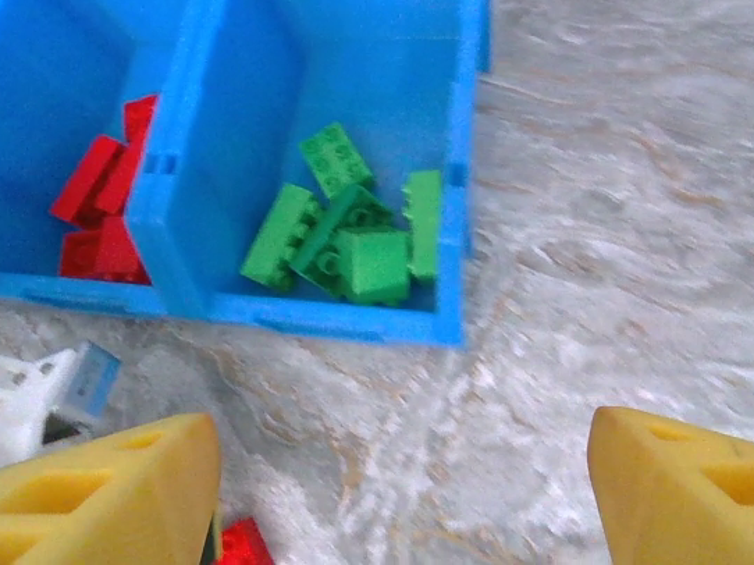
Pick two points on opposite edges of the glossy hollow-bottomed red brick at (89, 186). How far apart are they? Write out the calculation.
Real size ≈ 6.3 cm
Opposite edges: (71, 223), (113, 139)
Size in pixels = √((113 − 71)² + (223 − 139)²) = 94 px
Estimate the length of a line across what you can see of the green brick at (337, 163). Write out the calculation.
Real size ≈ 3.1 cm
Opposite edges: (316, 177), (357, 151)
Size in pixels = √((357 − 316)² + (177 − 151)²) = 49 px
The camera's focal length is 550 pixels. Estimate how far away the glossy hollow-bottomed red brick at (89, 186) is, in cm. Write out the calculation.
Depth = focal length × real size ÷ size in pixels = 550 × 6.3 ÷ 94 = 36.9 cm
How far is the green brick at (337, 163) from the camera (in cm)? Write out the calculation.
Depth = focal length × real size ÷ size in pixels = 550 × 3.1 ÷ 49 = 34.8 cm
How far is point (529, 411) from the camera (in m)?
0.31
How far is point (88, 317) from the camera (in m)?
0.37
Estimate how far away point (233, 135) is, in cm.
31.3
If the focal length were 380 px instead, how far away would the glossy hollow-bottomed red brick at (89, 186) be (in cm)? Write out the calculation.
Depth = focal length × real size ÷ size in pixels = 380 × 6.3 ÷ 94 = 25.5 cm
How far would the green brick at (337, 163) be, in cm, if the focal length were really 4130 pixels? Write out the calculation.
Depth = focal length × real size ÷ size in pixels = 4130 × 3.1 ÷ 49 = 261.3 cm
